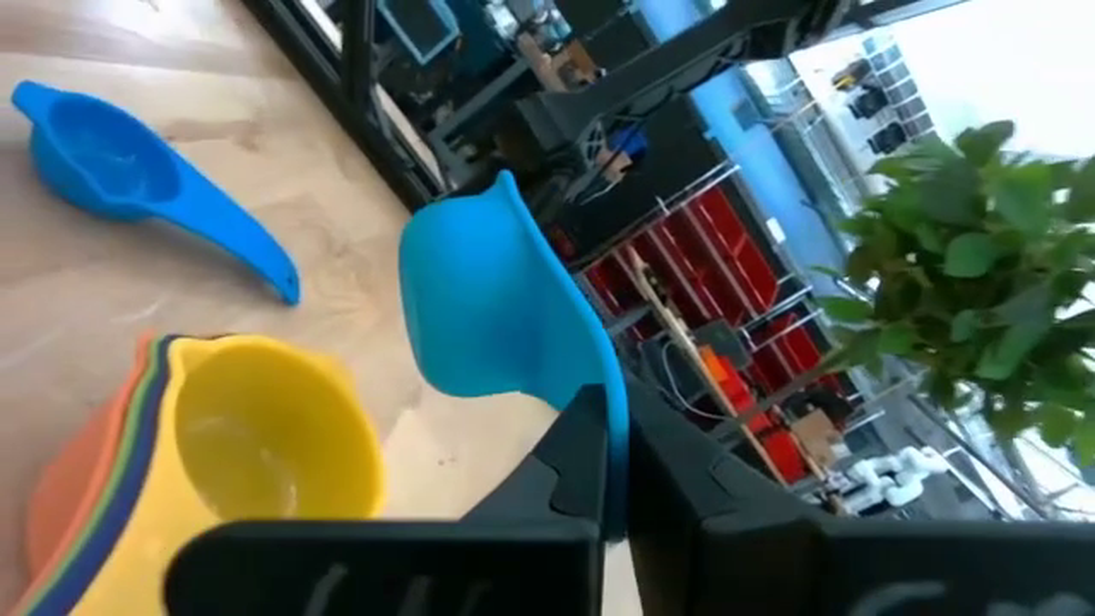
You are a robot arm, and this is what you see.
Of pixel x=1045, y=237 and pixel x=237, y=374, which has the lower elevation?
pixel x=237, y=374

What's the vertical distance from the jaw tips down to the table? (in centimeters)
15.2 centimeters

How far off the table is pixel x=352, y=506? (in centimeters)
5.6 centimeters

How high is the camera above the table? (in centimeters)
18.3 centimeters

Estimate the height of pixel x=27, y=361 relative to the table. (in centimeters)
0.0 centimeters

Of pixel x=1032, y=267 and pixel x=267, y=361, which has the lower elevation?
pixel x=267, y=361

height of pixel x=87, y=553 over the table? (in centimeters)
5.8 centimeters

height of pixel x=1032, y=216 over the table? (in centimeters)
34.5 centimeters

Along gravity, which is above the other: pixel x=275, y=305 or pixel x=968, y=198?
pixel x=968, y=198

